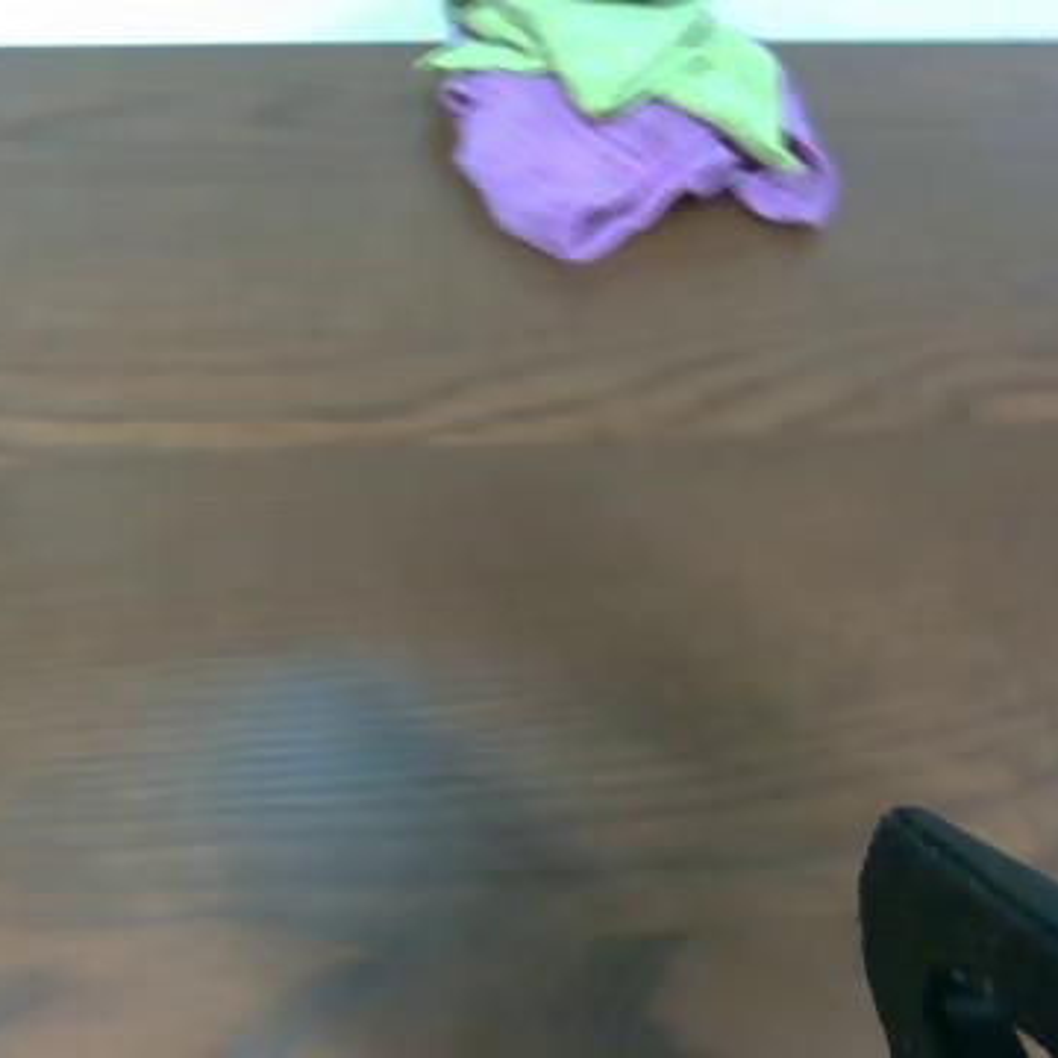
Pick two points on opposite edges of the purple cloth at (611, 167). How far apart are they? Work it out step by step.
Actual size ≈ 18.7 cm
Endpoints: (459, 167), (833, 167)
Size in pixels = 833 - 459 = 374 px
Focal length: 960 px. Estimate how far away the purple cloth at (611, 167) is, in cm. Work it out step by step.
Distance = focal length · actual size / size in pixels = 960 · 18.7 / 374 = 48.0 cm
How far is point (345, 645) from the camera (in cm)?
30.2
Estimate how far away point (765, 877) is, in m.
0.259
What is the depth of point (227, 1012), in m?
0.233
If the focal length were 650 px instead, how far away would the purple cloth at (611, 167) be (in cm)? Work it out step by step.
Distance = focal length · actual size / size in pixels = 650 · 18.7 / 374 = 32.5 cm
